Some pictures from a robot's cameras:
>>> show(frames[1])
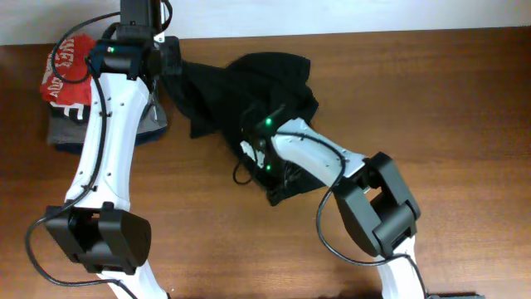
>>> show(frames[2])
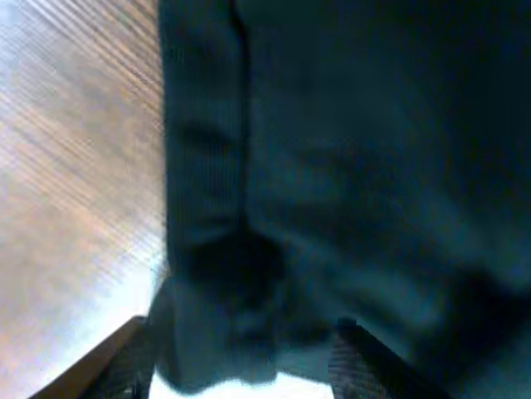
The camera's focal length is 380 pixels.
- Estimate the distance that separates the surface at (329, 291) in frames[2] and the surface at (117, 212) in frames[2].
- I'd say 6.7 cm.
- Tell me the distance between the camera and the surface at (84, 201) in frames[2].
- It's roughly 9.9 cm from the lens.
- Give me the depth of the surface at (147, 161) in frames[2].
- Close to 9.2 cm.
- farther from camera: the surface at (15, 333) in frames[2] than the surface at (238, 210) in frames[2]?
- yes
